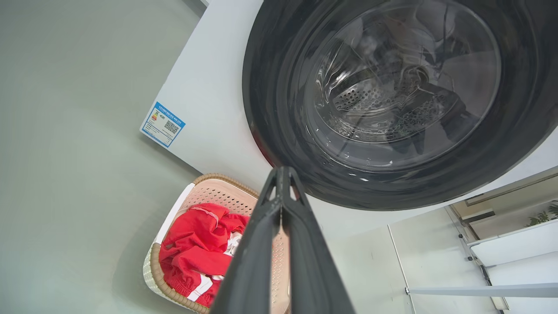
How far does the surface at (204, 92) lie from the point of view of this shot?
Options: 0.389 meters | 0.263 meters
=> 0.389 meters
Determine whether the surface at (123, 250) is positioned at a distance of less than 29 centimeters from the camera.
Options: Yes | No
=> No
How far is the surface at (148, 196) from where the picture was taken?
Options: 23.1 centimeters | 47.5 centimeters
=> 47.5 centimeters
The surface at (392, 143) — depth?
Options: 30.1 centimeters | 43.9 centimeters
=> 43.9 centimeters
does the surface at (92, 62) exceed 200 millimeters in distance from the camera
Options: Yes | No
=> Yes
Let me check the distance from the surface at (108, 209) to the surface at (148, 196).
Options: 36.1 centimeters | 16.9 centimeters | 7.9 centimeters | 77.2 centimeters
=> 7.9 centimeters
